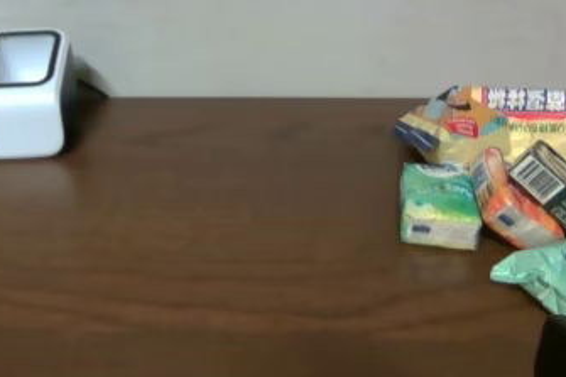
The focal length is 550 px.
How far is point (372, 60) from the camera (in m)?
0.58
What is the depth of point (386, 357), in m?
0.31
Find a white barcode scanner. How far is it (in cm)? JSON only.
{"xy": [19, 87], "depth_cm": 47.8}
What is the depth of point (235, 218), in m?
0.42
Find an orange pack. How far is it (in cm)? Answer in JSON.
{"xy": [514, 215], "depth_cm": 36.8}
